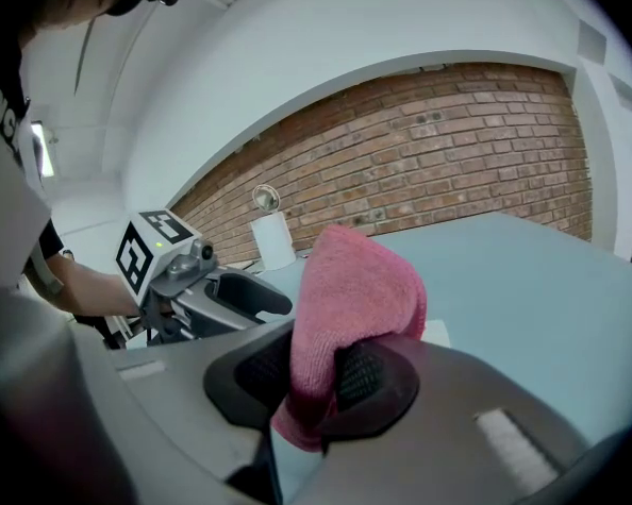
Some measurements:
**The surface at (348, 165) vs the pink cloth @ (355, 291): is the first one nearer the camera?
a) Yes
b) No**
b

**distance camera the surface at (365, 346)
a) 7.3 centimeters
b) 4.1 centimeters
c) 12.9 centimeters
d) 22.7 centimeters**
a

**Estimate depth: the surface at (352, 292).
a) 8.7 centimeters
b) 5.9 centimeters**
a

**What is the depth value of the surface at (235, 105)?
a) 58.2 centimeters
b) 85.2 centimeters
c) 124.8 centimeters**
a

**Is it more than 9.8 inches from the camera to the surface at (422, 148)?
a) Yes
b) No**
a

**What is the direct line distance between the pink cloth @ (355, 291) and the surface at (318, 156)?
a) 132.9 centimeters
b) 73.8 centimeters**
b

